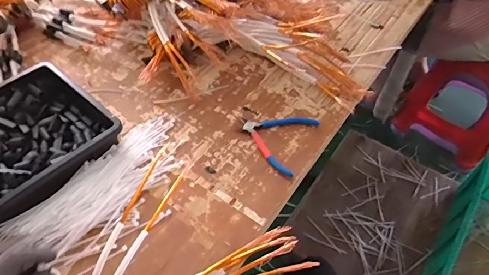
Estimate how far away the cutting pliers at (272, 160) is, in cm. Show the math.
Opposite edges: (242, 124), (319, 124)
Actual size across the view ≈ 13.8 cm
Size in pixels = 319 − 242 = 77 px
Focal length ≈ 370 px
Depth = focal length × actual size / size in pixels = 370 × 13.8 / 77 = 66.3 cm
